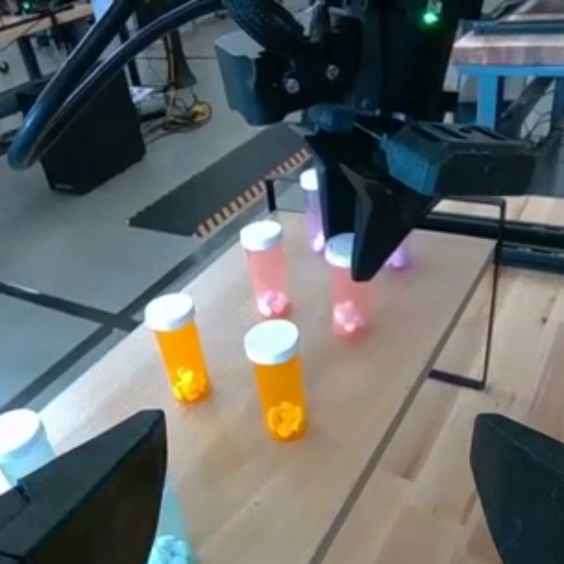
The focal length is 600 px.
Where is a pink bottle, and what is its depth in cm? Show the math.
Position in the image: (350, 293)
Endpoints: (343, 233), (355, 338)
Span in pixels = sqrt((355 - 343)^2 + (338 - 233)^2) = 106 px
Physical span ≈ 6.8 cm
Distance = focal length * physical span / span in pixels = 600 * 6.8 / 106 = 38.5 cm
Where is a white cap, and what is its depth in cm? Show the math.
Position in the image: (270, 339)
Endpoints: (245, 342), (298, 342)
Span in pixels = 298 - 245 = 53 px
Physical span ≈ 2.6 cm
Distance = focal length * physical span / span in pixels = 600 * 2.6 / 53 = 29.4 cm
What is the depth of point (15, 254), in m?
2.856
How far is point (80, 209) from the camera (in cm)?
317.0
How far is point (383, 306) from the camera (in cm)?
39.7
